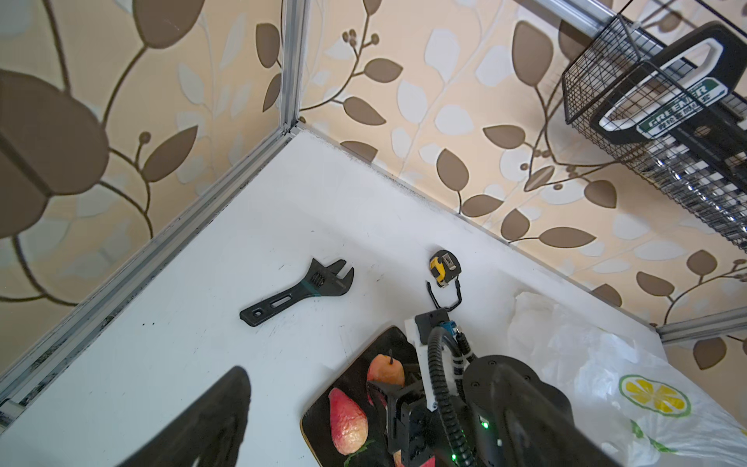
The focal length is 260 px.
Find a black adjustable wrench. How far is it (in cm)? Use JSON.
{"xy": [320, 284], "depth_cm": 45.6}
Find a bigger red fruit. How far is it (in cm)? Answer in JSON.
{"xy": [348, 422], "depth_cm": 32.5}
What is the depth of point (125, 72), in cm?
29.4
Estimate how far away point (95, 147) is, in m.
0.302
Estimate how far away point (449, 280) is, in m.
0.539
